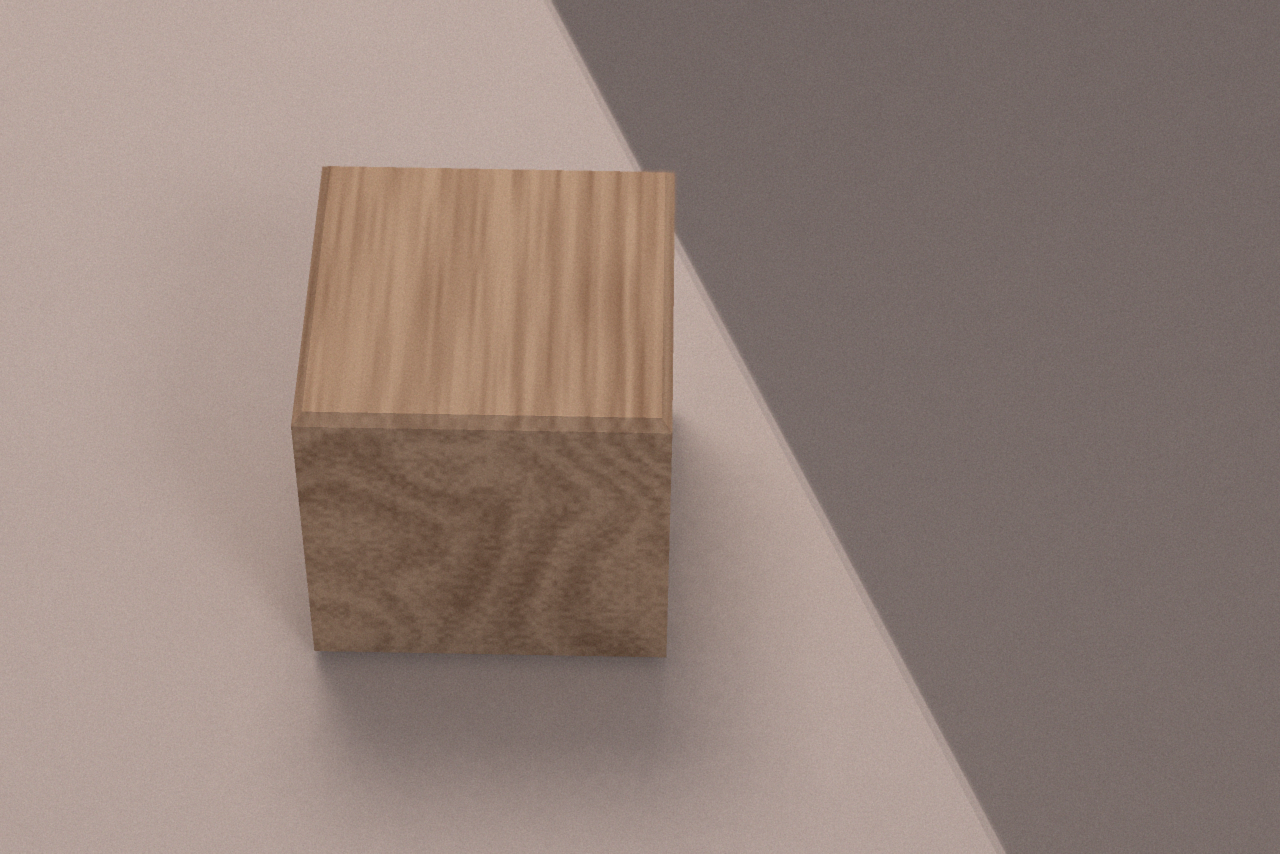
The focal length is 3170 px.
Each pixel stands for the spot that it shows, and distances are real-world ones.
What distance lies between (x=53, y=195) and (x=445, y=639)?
11.4cm

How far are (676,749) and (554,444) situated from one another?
0.164ft

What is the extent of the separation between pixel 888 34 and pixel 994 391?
1.001 ft

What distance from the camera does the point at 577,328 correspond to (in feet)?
1.361

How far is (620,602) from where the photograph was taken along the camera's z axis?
429 mm

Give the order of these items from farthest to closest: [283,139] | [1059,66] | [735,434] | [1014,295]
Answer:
1. [1059,66]
2. [1014,295]
3. [283,139]
4. [735,434]

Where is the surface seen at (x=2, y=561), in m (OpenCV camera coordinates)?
(-0.091, 0.019, 0.450)

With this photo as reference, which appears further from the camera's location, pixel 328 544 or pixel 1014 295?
pixel 1014 295

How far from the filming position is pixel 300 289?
1.600ft

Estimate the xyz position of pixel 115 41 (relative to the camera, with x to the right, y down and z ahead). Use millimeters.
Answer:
(-87, -64, 527)

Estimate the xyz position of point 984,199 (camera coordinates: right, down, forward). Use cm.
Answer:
(20.2, -13.4, 186.2)

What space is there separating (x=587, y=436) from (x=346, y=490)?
33mm

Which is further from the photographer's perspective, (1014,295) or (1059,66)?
(1059,66)

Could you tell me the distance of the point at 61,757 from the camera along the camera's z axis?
1.402ft

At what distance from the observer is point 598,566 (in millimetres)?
424

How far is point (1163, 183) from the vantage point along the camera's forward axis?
1873 millimetres

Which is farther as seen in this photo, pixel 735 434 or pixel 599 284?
pixel 735 434

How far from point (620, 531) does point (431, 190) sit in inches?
2.15

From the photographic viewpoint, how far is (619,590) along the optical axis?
428mm

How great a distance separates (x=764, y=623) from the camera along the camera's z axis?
444 mm

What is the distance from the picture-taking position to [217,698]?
1.425 feet

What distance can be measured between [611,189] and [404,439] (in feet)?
0.166

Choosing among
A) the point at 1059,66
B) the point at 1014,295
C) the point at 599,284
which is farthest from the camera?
the point at 1059,66
